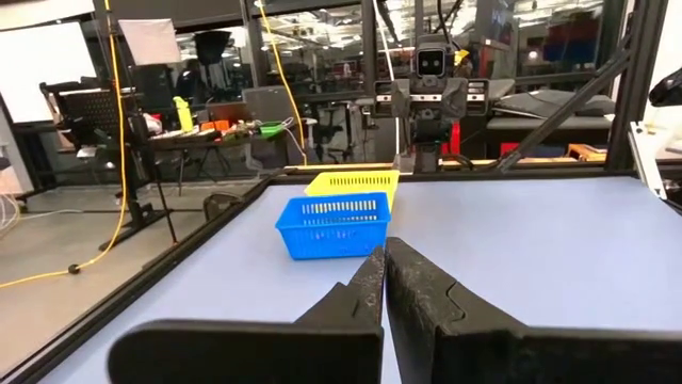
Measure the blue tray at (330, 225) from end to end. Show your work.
True size ~ 14.1 cm
Edge pixels: (278, 230), (388, 222)
Size in the image = sqrt((388 - 278)**2 + (230 - 222)**2) = 110 px
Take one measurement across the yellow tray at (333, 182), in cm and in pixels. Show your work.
True size ~ 15.2 cm
Edge pixels: (315, 177), (395, 189)
Size in the image = sqrt((395 - 315)**2 + (189 - 177)**2) = 81 px
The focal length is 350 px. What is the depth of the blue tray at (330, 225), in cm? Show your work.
Distance = focal length * true size / size in the image = 350 * 14.1 / 110 = 44.9 cm
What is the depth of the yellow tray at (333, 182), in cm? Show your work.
Distance = focal length * true size / size in the image = 350 * 15.2 / 81 = 65.7 cm
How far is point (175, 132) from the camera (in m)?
2.26
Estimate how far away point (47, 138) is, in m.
3.84
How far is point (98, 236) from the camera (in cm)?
272.1
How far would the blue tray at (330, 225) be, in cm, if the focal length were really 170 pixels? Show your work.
Distance = focal length * true size / size in the image = 170 * 14.1 / 110 = 21.8 cm
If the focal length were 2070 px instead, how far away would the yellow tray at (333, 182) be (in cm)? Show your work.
Distance = focal length * true size / size in the image = 2070 * 15.2 / 81 = 388.4 cm
